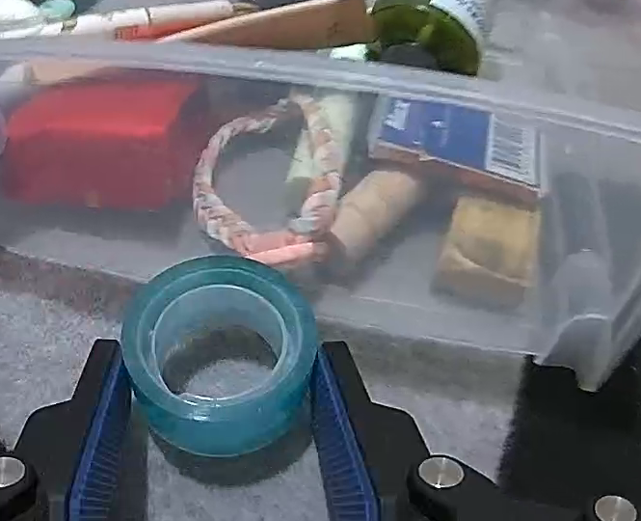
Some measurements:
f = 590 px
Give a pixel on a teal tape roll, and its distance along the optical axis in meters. (222, 379), 0.129 metres
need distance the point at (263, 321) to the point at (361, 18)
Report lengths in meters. 0.101
